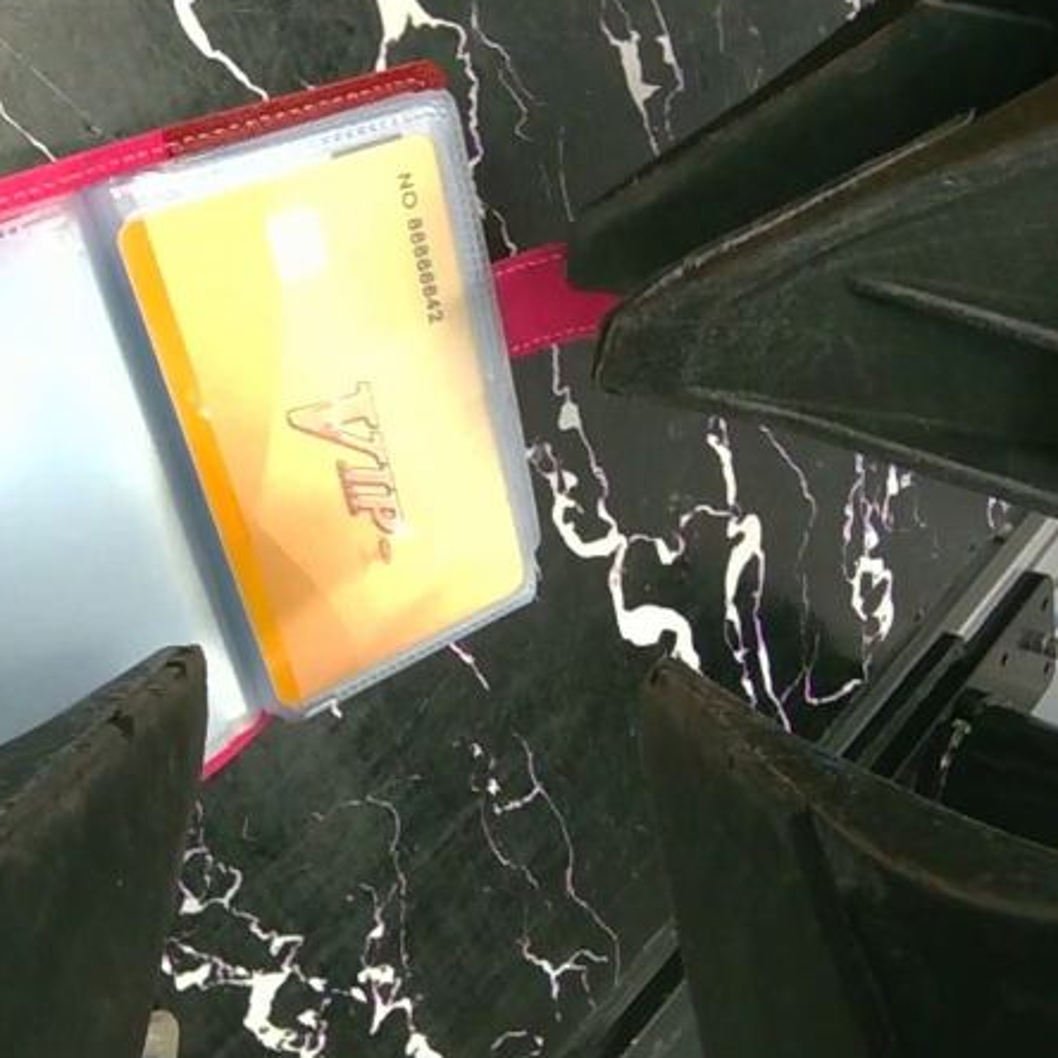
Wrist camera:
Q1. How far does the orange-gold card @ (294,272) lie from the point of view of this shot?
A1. approx. 160 mm

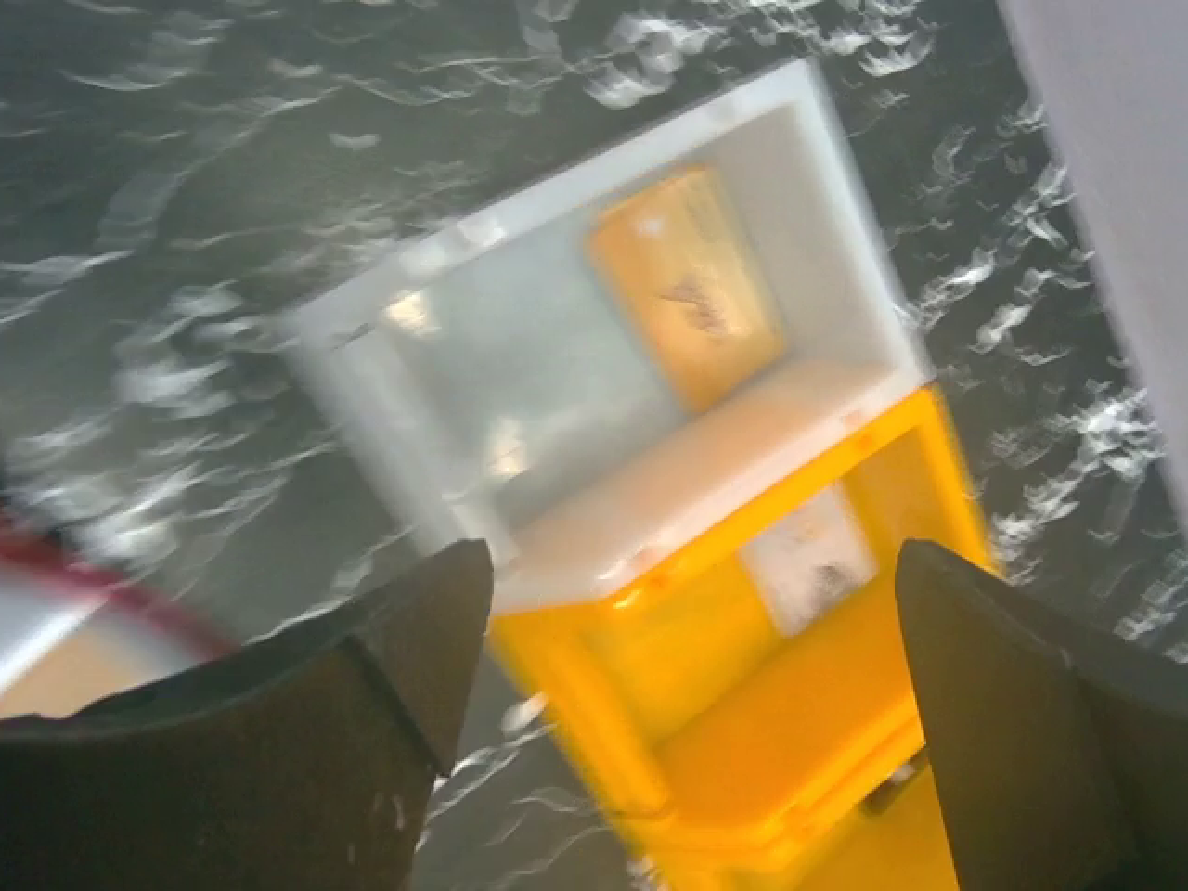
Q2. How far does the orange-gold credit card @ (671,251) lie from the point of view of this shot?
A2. approx. 323 mm

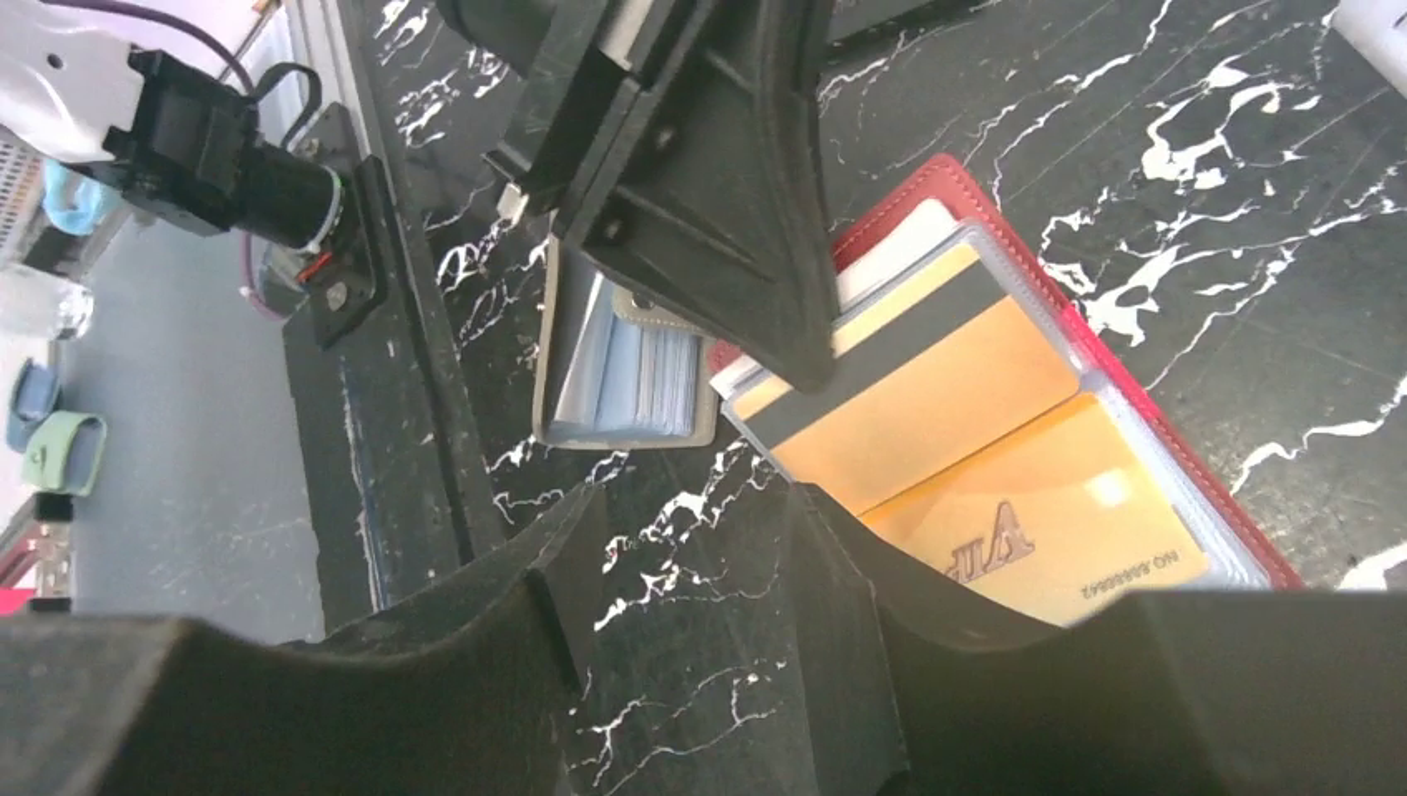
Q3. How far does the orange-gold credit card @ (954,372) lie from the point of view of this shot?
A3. approx. 202 mm

